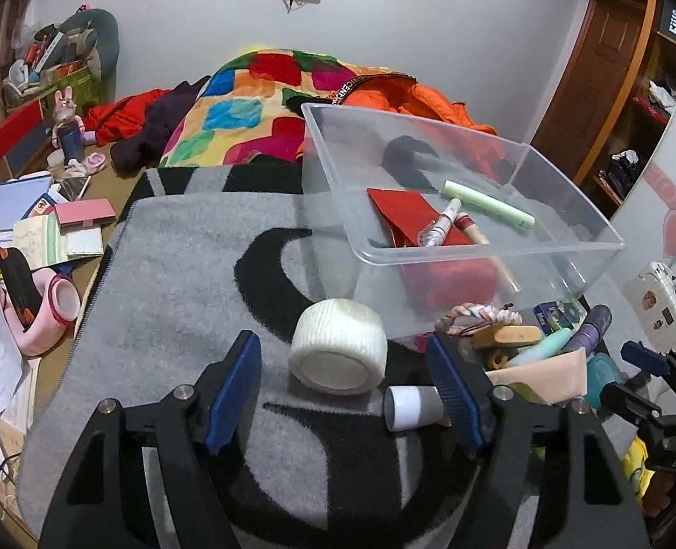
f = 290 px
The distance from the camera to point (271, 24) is 1079 mm.
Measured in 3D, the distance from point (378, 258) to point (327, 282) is 70 mm.
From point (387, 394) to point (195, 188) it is 218 mm.
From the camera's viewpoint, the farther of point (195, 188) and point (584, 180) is point (584, 180).
